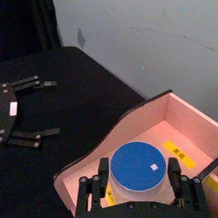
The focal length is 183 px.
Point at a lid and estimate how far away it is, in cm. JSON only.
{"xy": [137, 164], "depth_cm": 15.3}
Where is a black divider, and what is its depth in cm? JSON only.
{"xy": [217, 160], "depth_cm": 18.5}
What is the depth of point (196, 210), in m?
0.114
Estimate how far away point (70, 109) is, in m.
0.436
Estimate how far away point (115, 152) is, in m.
0.159
